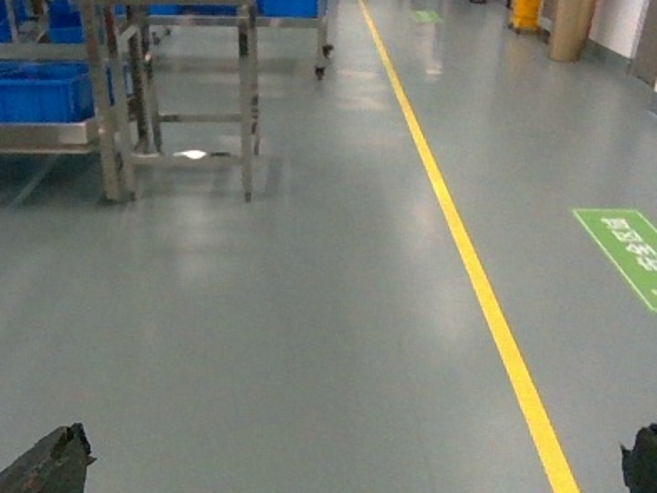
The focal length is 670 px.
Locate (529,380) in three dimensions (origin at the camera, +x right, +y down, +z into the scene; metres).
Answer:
(0.505, 0.340, 1.704)

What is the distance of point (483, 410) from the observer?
159.7 cm

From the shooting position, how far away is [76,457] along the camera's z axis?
0.296 feet

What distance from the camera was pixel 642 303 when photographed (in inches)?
81.32

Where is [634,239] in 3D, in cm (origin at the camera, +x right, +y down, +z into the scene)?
(109.0, -2.0, 246.1)

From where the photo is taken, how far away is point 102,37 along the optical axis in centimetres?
246.9

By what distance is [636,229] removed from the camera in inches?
99.87

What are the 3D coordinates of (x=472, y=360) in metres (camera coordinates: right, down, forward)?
(0.379, 0.303, 1.782)

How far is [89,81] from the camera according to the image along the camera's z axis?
2.53m

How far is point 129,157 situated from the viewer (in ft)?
8.53

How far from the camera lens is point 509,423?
1554mm

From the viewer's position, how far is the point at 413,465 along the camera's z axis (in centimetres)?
142.8
